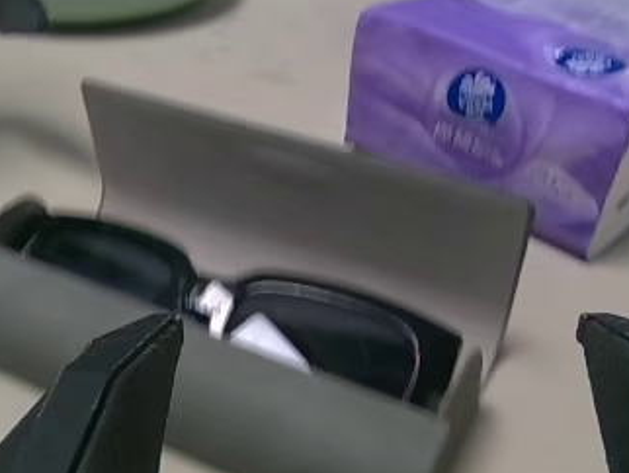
For this image, determine the depth of pixel x=624, y=464.
Options: 173 millimeters | 106 millimeters
106 millimeters
Looking at this photo, what's the depth of pixel x=385, y=264?
Options: 246 millimeters | 538 millimeters | 1177 millimeters
246 millimeters
What's the 3D distance pixel x=385, y=264 to pixel x=440, y=368?
Options: 31 millimeters | 17 millimeters | 57 millimeters | 106 millimeters
57 millimeters
Is pixel x=368, y=251 farther from the camera than pixel x=440, y=368, or is it the other way around?
Options: pixel x=368, y=251 | pixel x=440, y=368
pixel x=368, y=251
How far away does pixel x=256, y=225 sit from the point where this was shot?
Options: 38 millimeters | 260 millimeters | 72 millimeters | 137 millimeters
260 millimeters
